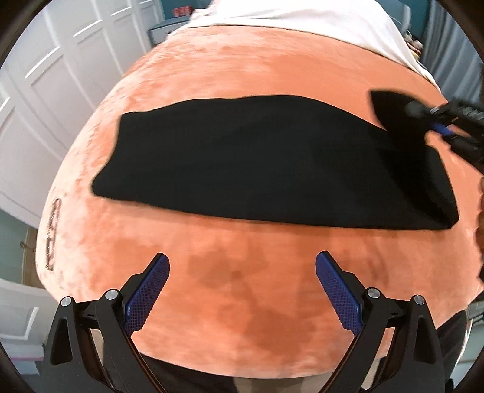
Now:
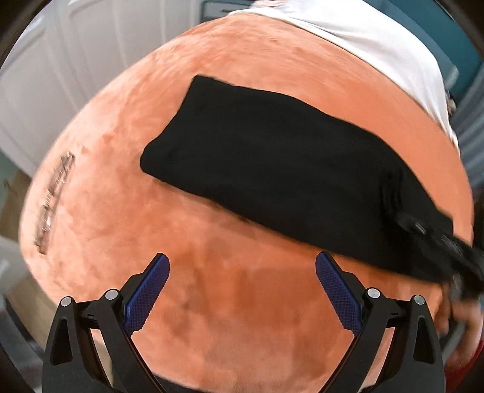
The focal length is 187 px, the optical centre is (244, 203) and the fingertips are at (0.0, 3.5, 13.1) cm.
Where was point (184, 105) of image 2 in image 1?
[116, 141]
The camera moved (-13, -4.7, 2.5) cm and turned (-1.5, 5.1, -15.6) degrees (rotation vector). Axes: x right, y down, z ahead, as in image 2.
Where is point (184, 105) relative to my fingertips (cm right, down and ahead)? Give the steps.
In image 1: (116, 141)
Lens distortion: too large to triangulate
Estimated depth ≈ 20.7 cm
Right of the camera ≈ -7.5 cm
Down from the camera ≈ -12.4 cm
From the fingertips = (right, down, depth) − fingertips = (-7.5, -12.4, 20.7) − (0.0, 3.5, 13.1) = (-7.5, -15.9, 7.6) cm
Would closing now pinch that exact spot? no
